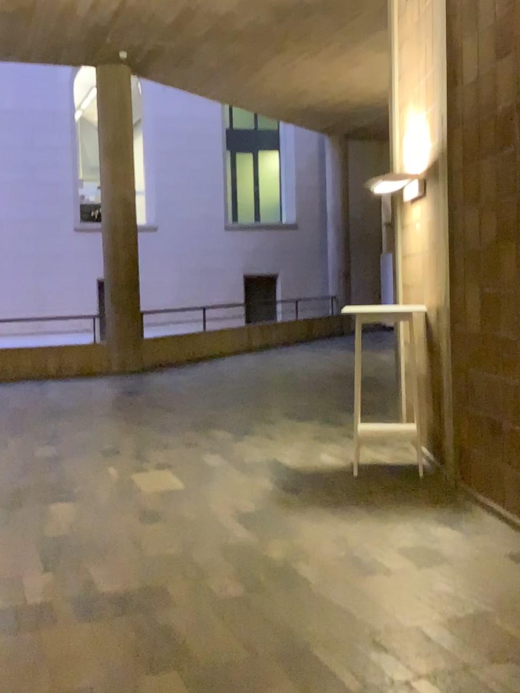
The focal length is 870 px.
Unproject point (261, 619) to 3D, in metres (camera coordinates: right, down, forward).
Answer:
(0.01, 1.11, 3.58)

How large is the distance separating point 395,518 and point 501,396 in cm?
92

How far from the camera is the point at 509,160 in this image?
183 inches

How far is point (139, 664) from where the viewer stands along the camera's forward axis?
3205 mm

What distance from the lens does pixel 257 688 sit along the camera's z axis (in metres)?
3.00

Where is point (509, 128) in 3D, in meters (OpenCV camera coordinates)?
(1.35, -1.18, 4.62)

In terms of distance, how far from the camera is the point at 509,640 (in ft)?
10.9

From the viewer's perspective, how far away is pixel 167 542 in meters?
4.59

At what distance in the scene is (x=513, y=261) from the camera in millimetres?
4698

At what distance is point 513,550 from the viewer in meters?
4.34

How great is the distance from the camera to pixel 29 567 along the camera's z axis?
4276 millimetres

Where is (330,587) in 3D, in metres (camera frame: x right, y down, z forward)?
(0.31, 1.07, 3.92)

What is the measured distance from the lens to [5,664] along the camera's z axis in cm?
324
